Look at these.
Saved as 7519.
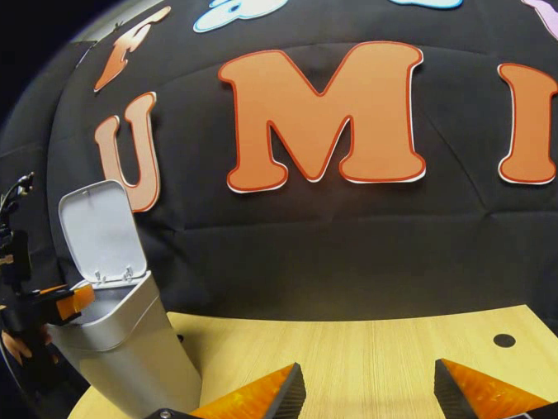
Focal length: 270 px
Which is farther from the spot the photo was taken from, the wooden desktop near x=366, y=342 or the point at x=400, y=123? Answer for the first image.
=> That's the wooden desktop near x=366, y=342.
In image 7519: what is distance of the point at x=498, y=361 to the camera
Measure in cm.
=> Somewhere near 31.1 cm.
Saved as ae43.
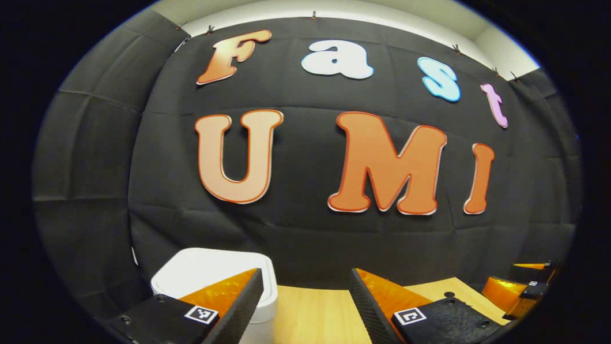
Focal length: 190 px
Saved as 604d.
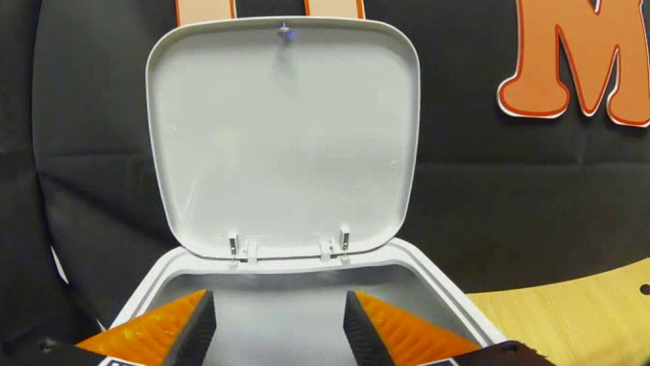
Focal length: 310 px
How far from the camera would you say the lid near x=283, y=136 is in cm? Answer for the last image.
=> Its depth is about 23.4 cm.
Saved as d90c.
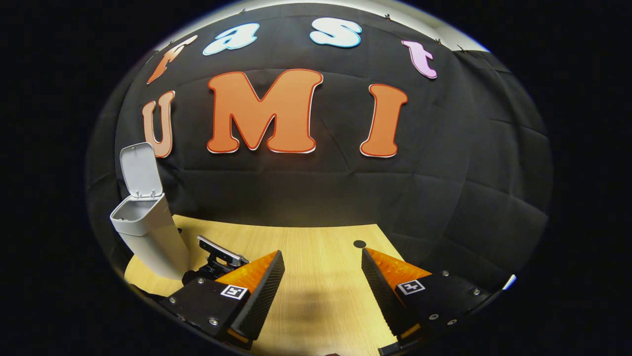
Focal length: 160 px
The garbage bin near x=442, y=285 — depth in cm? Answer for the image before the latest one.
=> Roughly 21.2 cm from the viewpoint.
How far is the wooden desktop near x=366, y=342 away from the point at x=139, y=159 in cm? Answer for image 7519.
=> Close to 73.2 cm.
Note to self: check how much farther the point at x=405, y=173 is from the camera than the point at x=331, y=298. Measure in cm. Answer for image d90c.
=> It's 25.6 cm deeper.
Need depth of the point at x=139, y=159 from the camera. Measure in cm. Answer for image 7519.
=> 58.2 cm, roughly.
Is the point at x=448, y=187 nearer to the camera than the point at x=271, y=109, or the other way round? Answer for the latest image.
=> The point at x=271, y=109 is closer.
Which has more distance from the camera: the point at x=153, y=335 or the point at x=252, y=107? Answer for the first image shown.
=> My answer is the point at x=252, y=107.
